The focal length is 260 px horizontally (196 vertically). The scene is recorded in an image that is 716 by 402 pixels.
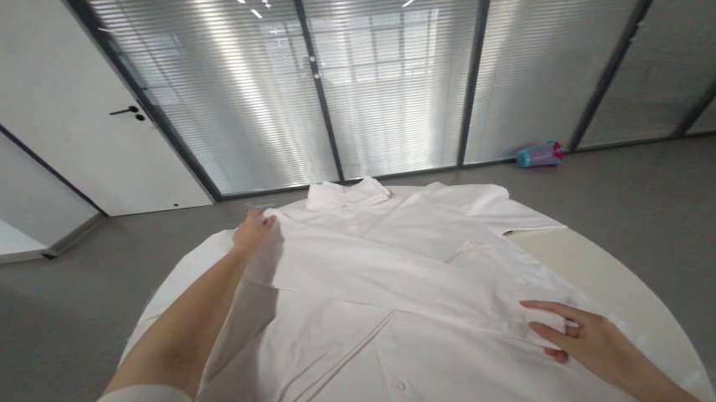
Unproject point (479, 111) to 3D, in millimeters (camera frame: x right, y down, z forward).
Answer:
(979, -949, 2164)

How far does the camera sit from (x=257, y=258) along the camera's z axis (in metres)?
0.488

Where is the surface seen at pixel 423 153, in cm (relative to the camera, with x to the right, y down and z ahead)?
(146.6, -138.6, 594.7)

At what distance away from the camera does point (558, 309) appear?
1.007 ft

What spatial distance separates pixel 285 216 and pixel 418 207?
1.013 ft

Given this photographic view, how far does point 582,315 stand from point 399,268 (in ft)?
0.803

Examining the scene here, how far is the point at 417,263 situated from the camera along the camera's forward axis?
0.453m

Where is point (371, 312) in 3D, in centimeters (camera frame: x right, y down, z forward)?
(1.9, 21.6, 37.2)

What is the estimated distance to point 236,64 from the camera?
3.083 meters

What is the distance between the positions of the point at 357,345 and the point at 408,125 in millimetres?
6882

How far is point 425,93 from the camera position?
23.385ft

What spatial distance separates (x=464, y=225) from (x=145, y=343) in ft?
1.736

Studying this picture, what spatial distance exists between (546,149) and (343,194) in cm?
226.2

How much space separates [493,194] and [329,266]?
0.458m

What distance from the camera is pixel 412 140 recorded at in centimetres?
607.8

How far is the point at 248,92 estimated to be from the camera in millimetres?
3264

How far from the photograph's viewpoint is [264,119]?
3.500 metres

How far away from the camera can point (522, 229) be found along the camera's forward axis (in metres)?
0.521
